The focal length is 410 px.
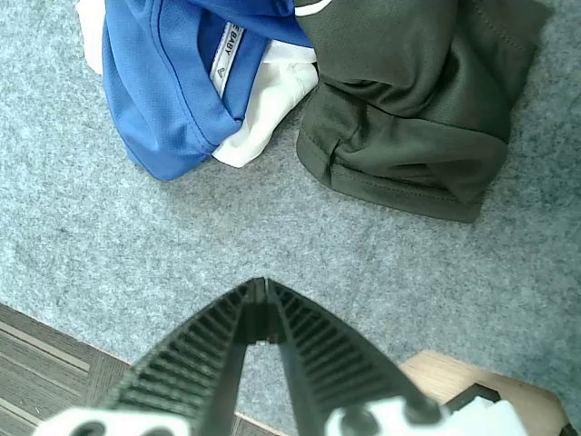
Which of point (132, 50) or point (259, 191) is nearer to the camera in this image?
point (132, 50)

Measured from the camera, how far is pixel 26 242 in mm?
312

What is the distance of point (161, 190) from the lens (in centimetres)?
28.1

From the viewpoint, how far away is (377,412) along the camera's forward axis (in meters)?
0.073

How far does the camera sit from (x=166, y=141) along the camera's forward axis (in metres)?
0.228

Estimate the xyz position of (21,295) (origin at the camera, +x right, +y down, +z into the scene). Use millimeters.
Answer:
(-206, 59, 317)

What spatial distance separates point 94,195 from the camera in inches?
11.58

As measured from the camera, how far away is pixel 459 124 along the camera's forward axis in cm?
19.2

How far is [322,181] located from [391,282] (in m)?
0.074

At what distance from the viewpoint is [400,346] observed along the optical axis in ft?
0.809

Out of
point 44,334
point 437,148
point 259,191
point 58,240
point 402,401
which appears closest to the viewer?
point 402,401

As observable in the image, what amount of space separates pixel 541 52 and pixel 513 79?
0.101ft

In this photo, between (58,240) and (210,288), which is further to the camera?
(58,240)

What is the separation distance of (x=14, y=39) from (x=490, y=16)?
0.320 m

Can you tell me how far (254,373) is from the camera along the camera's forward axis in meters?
0.275

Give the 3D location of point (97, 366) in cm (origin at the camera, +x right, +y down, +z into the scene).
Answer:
(-53.0, 40.8, 114.1)

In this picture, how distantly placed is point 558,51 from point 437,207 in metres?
0.102

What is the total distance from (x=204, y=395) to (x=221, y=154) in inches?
6.96

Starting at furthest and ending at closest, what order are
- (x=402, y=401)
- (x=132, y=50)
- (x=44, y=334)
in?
1. (x=44, y=334)
2. (x=132, y=50)
3. (x=402, y=401)

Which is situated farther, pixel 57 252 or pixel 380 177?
pixel 57 252

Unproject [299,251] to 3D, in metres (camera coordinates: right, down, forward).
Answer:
(0.007, 0.020, 0.259)

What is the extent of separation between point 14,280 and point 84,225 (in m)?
0.079

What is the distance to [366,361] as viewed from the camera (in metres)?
0.089
